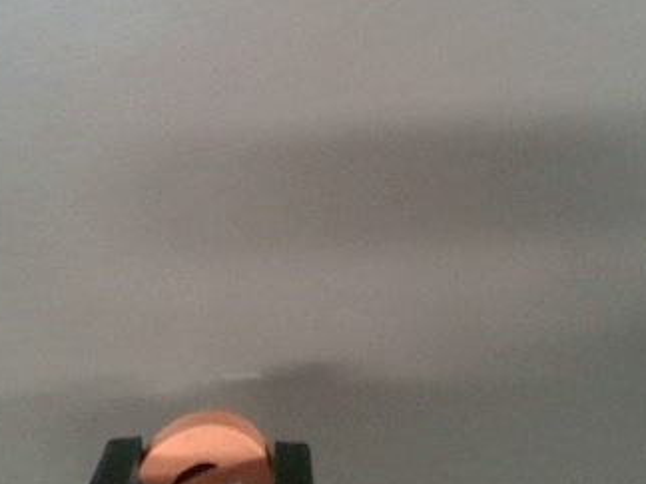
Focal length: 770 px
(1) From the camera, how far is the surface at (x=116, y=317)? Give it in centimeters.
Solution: About 20.0 centimeters
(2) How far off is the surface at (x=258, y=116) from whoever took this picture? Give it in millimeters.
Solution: About 189 millimeters
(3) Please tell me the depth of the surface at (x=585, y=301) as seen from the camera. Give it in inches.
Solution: About 8.1 inches
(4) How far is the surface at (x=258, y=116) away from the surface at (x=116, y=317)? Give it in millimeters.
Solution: About 64 millimeters
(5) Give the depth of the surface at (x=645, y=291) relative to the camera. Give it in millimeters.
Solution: About 206 millimeters
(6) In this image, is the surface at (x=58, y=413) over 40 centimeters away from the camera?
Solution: No
